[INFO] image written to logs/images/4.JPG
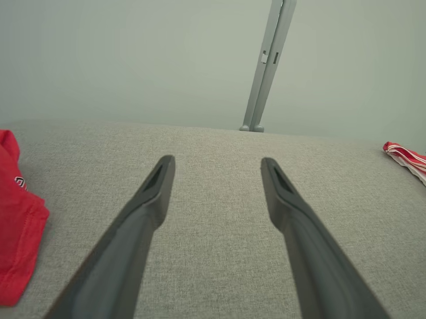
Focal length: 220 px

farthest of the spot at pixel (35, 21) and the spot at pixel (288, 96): spot at pixel (288, 96)
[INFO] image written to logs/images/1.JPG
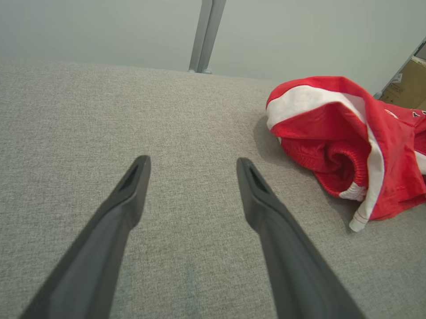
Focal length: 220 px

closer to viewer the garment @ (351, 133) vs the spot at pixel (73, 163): spot at pixel (73, 163)
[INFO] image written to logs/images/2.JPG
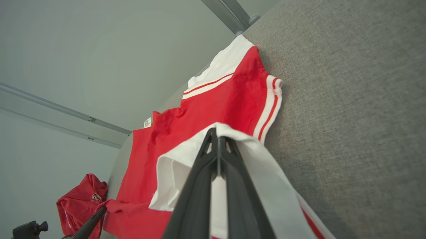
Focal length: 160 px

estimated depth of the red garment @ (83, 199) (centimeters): 41.3
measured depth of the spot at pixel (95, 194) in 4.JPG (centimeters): 24.2
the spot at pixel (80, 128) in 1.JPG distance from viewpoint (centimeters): 20.3
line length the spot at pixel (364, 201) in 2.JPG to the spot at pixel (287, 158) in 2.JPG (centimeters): 5.0
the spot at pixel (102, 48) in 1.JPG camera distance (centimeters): 51.8
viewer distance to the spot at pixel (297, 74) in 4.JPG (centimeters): 66.1
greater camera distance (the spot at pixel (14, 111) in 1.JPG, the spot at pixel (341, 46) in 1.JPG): spot at pixel (341, 46) in 1.JPG
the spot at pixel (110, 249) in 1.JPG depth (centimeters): 6.4
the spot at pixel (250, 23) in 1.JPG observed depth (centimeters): 61.5
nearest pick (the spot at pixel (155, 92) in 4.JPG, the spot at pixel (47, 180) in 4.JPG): spot at pixel (47, 180) in 4.JPG
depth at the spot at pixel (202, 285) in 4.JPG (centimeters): 18.8
